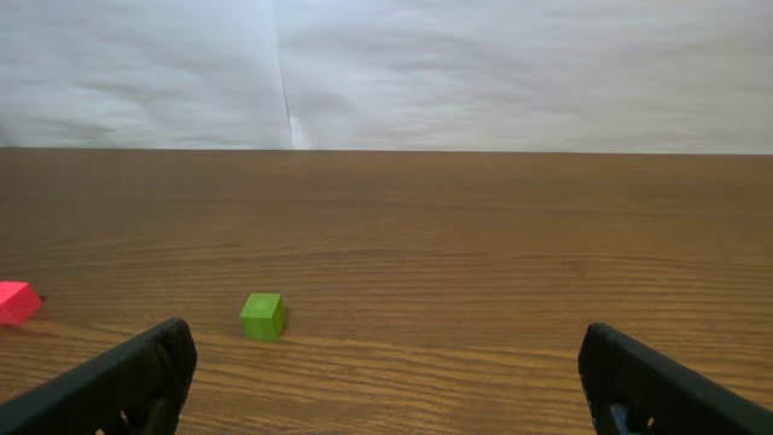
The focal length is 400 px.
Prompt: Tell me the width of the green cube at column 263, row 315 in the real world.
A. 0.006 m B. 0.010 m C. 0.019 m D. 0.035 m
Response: D. 0.035 m

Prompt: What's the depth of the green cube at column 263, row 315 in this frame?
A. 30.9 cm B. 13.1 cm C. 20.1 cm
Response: A. 30.9 cm

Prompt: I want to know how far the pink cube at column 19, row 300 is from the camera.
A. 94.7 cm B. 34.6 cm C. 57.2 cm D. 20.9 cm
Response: B. 34.6 cm

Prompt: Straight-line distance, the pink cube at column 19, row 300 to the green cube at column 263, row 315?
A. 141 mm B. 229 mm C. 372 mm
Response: B. 229 mm

